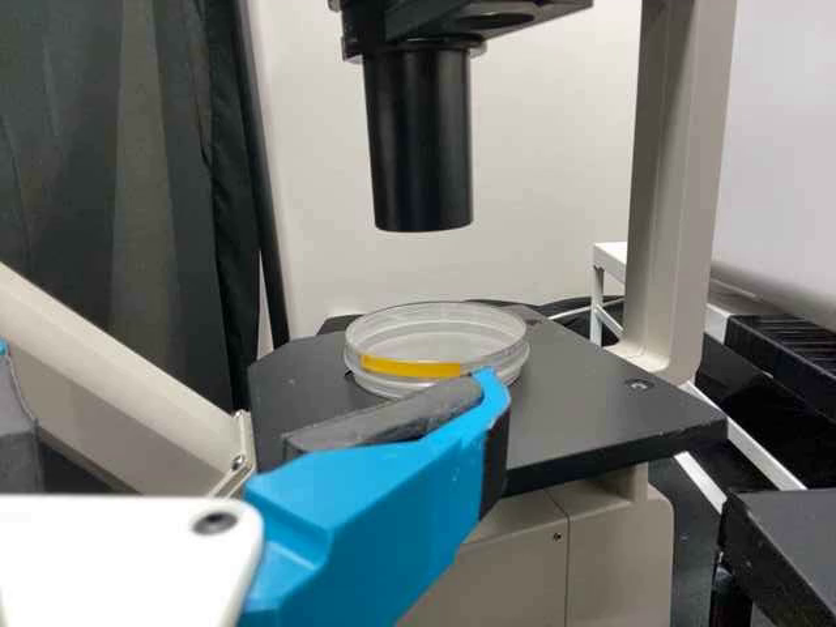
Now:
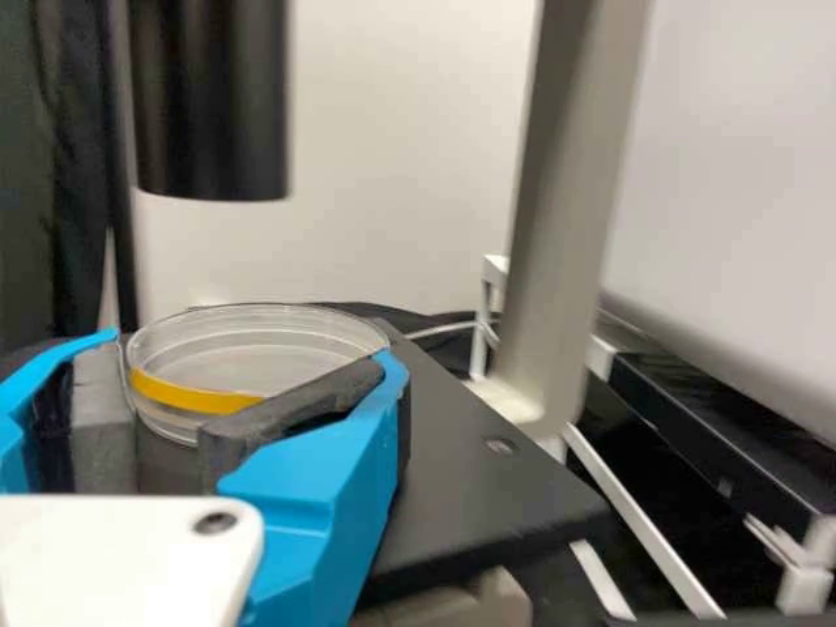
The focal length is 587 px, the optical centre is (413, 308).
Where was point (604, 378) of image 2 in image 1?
[720, 339]
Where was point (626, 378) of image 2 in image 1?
[741, 336]
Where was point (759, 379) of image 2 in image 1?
out of view
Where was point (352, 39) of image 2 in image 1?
hidden
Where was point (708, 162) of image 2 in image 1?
[798, 142]
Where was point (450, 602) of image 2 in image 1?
[607, 507]
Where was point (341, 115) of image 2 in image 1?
hidden
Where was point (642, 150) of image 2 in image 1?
[738, 137]
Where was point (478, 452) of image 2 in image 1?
[619, 390]
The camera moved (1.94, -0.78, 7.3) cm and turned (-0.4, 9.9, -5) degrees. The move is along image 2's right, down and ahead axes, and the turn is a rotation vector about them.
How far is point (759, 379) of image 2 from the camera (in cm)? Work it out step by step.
Same point in image 1: out of view, so can't triangulate
Estimated depth ~ 23.8 cm
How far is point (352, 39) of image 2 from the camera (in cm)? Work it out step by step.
Same point in image 1: hidden, so can't triangulate
Estimated depth ~ 63.3 cm
